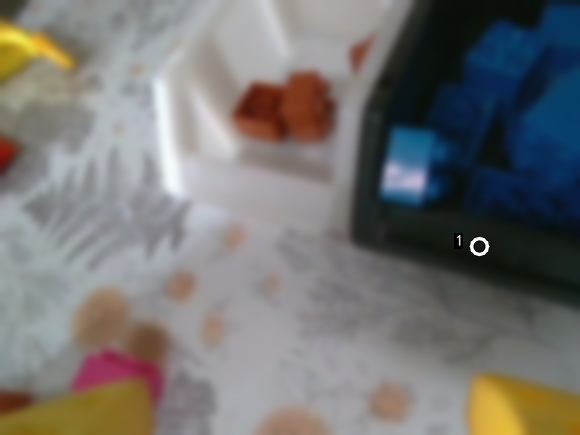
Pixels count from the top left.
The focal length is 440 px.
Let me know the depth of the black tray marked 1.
186 millimetres

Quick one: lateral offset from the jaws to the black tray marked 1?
right 75 millimetres

